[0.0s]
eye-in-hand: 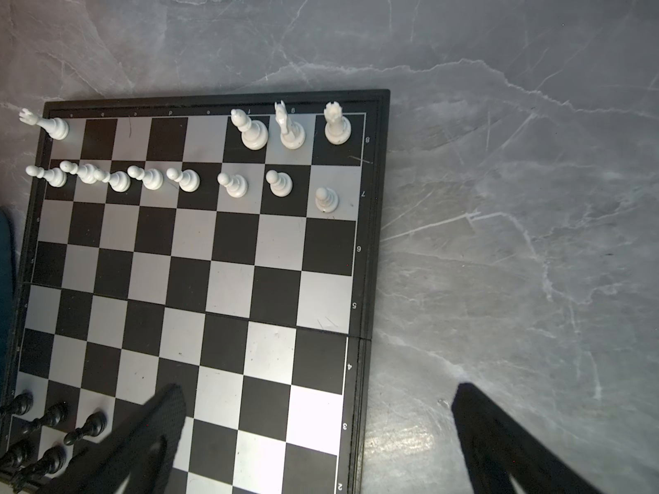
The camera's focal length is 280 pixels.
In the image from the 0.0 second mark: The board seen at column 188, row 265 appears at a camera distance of 21.0 cm.
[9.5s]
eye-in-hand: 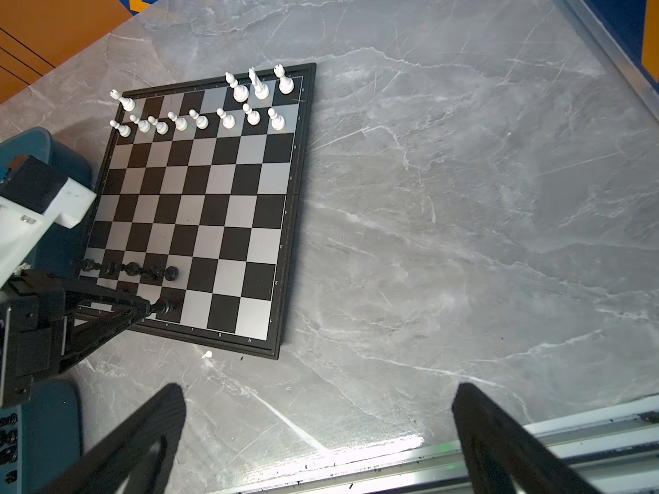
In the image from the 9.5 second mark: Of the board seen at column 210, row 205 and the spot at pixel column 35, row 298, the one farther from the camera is the board seen at column 210, row 205.
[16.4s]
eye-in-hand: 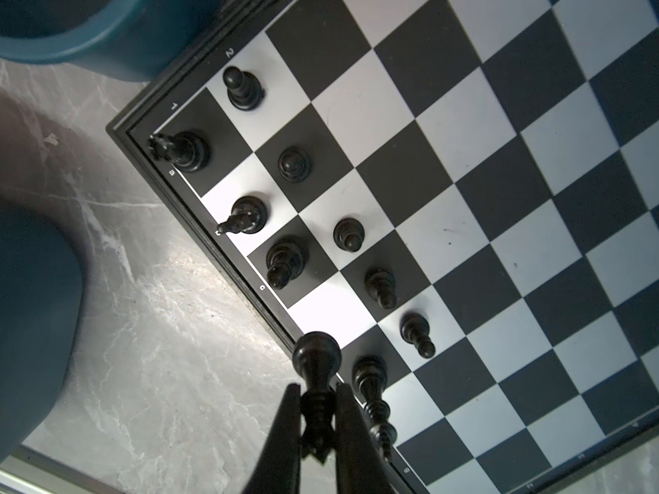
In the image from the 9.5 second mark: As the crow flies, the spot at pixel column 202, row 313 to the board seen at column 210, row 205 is 11.8 cm.
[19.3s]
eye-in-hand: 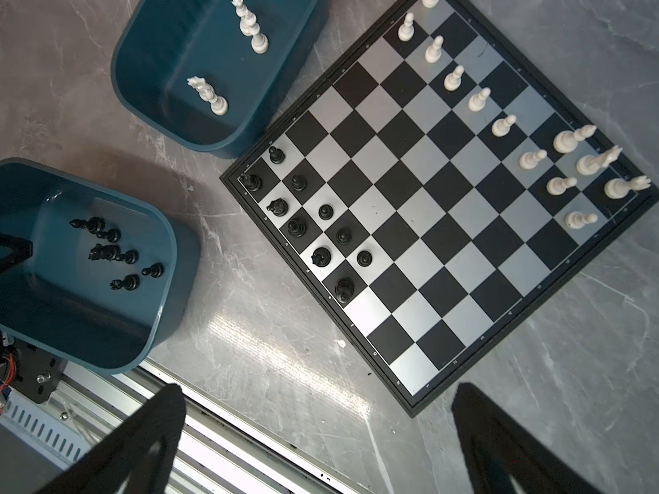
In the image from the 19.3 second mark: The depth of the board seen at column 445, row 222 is 29.1 cm.
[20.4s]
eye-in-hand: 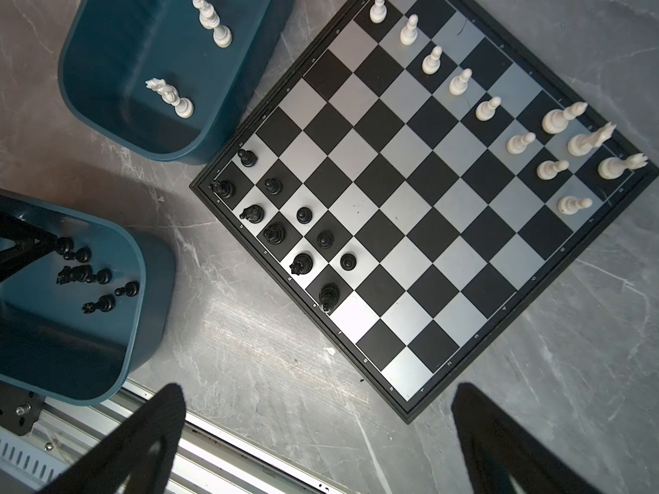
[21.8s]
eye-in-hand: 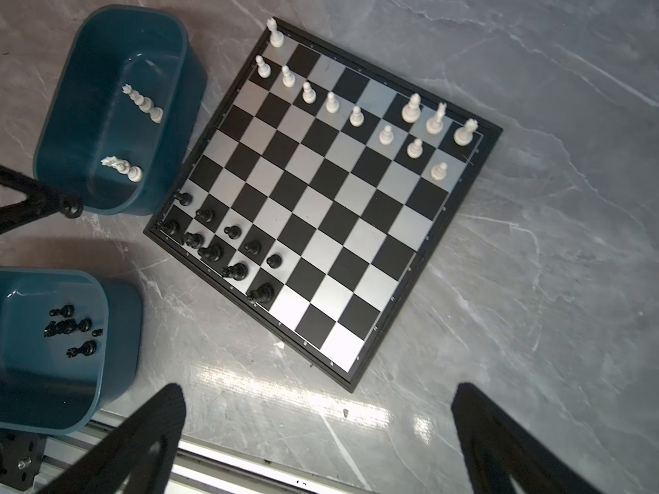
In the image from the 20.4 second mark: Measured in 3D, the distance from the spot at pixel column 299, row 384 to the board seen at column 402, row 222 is 19.5 cm.
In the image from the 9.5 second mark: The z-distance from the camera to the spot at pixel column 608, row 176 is 24.9 cm.
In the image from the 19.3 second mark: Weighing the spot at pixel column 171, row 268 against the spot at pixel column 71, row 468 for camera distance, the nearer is the spot at pixel column 71, row 468.
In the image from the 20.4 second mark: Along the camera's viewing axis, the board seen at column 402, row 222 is 27.4 cm out.
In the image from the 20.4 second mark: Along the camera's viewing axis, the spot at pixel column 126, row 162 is 31.1 cm out.
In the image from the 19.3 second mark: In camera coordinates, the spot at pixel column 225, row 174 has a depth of 30.5 cm.
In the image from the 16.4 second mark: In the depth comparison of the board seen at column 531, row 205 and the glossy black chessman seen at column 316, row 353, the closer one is the glossy black chessman.
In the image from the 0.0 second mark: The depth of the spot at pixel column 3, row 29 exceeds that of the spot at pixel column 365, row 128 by 10.1 cm.
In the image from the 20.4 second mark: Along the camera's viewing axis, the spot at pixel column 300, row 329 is 30.4 cm out.
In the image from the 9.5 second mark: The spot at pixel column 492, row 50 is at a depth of 29.8 cm.
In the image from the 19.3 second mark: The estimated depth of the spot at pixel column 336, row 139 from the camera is 29.9 cm.
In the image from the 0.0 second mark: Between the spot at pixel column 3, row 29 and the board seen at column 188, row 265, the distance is 37.1 cm.
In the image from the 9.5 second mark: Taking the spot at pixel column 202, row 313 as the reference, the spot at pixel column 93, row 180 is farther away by 11.9 cm.
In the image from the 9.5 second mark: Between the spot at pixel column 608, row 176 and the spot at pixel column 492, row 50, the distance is 16.3 cm.
